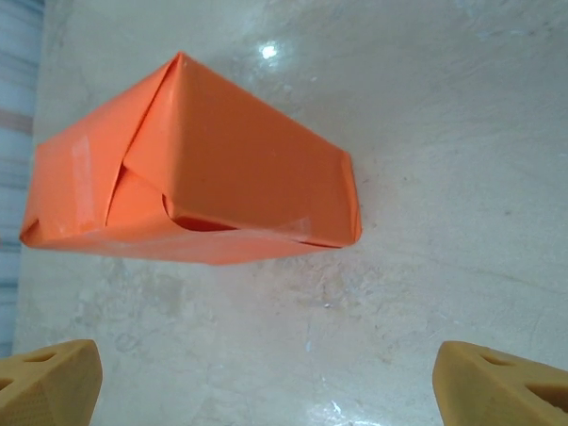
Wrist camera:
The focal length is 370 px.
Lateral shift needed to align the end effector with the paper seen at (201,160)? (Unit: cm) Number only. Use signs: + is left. 2.7
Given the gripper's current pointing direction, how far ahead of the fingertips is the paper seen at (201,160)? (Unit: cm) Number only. 7.7
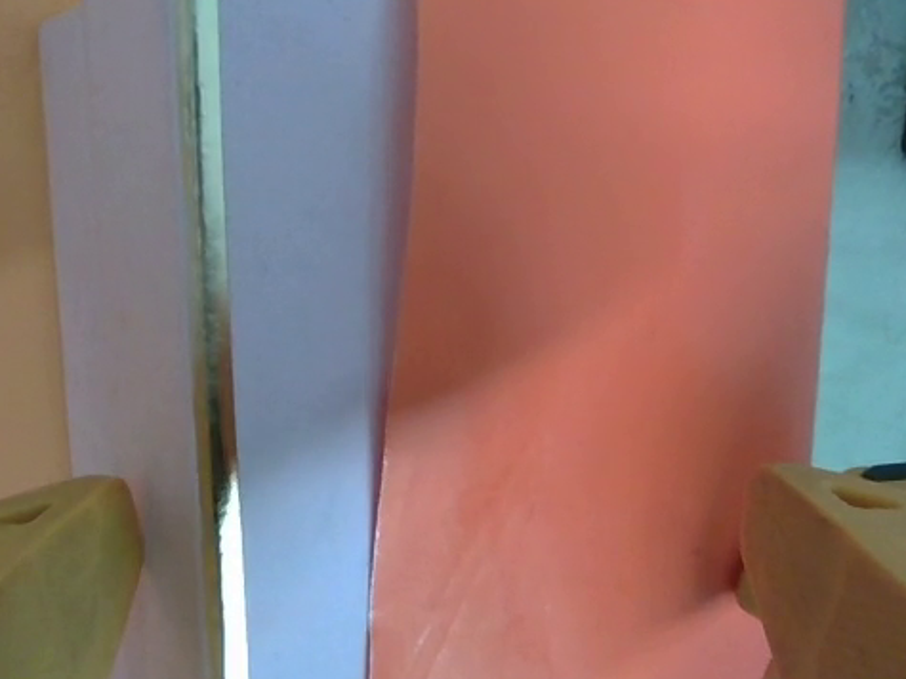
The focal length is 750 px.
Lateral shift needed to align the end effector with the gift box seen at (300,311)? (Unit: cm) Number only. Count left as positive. 1.6
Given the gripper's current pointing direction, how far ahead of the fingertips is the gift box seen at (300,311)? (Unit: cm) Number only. 0.7
